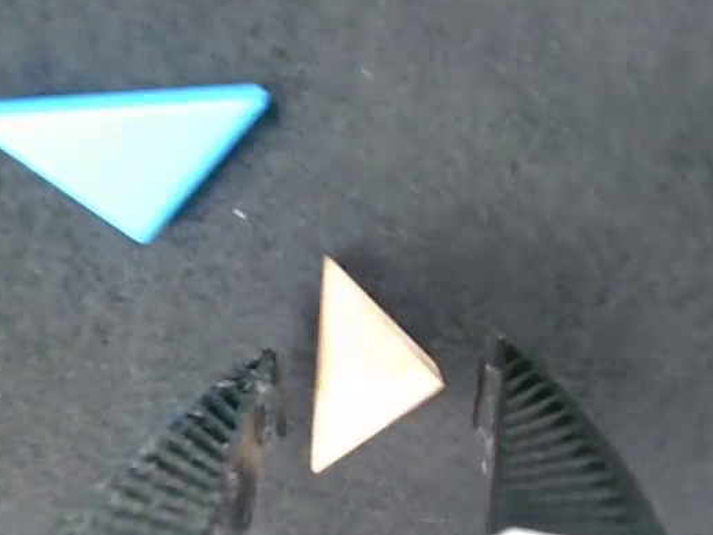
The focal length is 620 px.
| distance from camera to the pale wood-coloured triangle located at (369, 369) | 12 centimetres |
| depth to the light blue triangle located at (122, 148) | 10 centimetres |
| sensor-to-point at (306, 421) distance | 14 centimetres |
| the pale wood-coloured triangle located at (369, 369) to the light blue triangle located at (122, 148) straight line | 6 centimetres |
